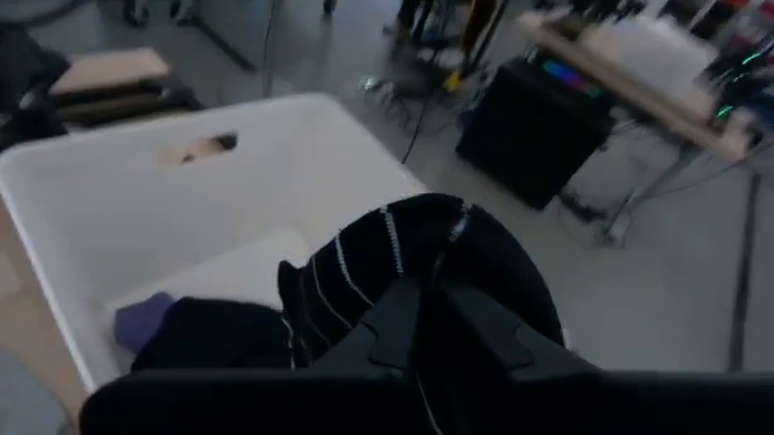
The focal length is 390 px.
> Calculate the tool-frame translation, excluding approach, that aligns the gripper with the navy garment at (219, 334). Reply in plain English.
19.0 cm to the left and 20.1 cm down to line up with the navy garment at (219, 334).
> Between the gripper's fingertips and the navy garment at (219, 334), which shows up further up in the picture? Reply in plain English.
The gripper's fingertips are further up in the picture.
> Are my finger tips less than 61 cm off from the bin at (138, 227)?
yes
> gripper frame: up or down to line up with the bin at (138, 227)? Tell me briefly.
It's down in the gripper's frame.
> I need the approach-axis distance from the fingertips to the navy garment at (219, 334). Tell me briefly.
Approx. 24.5 cm.
